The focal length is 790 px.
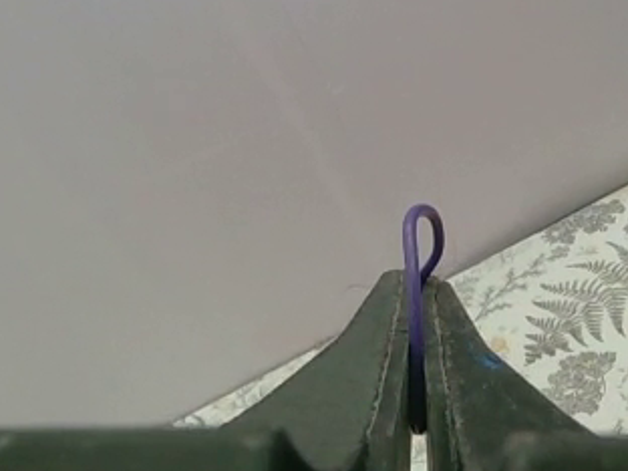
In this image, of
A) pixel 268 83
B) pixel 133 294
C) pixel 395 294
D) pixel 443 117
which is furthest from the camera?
pixel 133 294

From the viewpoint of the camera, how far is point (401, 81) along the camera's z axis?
25.30 inches

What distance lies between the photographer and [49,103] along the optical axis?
0.61 m

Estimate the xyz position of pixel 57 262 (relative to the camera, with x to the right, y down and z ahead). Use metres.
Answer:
(-0.207, 0.021, 0.683)

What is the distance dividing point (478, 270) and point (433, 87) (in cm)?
19.1

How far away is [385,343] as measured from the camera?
10.6 centimetres

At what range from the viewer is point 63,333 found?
72.1 centimetres

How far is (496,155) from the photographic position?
695 mm

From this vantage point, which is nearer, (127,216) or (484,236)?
(127,216)

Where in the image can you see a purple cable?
(425, 240)

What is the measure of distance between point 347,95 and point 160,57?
5.79 inches

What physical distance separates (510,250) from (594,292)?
4.34 inches

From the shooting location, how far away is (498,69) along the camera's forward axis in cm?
64.9

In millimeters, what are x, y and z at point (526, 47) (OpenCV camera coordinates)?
(179, -158, 642)

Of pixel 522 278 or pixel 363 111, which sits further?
pixel 522 278

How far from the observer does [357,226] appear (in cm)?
71.1

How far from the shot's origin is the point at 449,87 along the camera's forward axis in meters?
0.65

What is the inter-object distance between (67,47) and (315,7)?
0.18m
